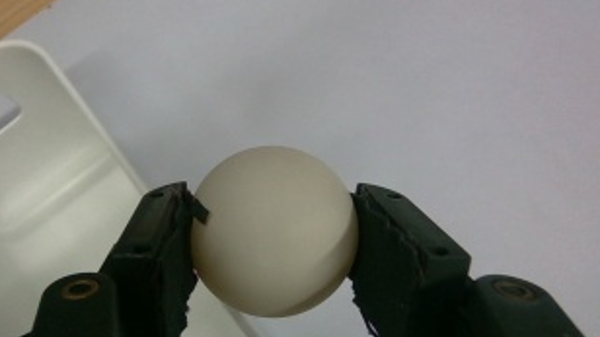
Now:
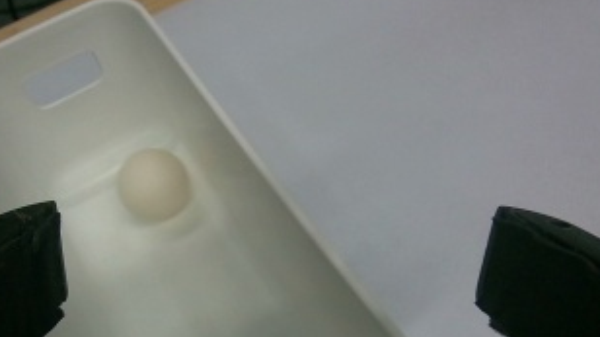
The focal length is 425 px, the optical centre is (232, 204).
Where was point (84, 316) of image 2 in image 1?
out of view
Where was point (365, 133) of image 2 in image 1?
[311, 128]
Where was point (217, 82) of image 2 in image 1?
[152, 77]
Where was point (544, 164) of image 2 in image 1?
[488, 150]
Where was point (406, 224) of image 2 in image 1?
hidden
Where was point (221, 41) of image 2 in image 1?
[151, 23]
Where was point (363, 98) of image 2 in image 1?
[308, 85]
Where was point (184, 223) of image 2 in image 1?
hidden
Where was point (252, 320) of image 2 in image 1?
out of view
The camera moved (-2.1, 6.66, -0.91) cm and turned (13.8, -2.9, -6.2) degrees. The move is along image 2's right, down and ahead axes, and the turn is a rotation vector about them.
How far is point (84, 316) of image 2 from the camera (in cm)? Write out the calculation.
Same point in image 1: out of view, so can't triangulate
Depth by eye ≈ 22.4 cm
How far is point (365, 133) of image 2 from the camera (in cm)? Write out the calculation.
Same point in image 1: (311, 128)
Lens distortion: small
With the camera's turn undone = (311, 128) rotated by (-13.8, 2.9, 6.2) degrees = (335, 241)
Shift in y = 241 - 133 = 108 px
Pixels from centre = 241 - 204 = 37 px
Depth = (focal length * move down - pixels from centre * move ahead) / shift = (425 * 6.66 - 37 * (-0.91)) / 108 = (2830.5 - (-33.67)) / 108 = 2864.17 / 108 = 26.5 cm
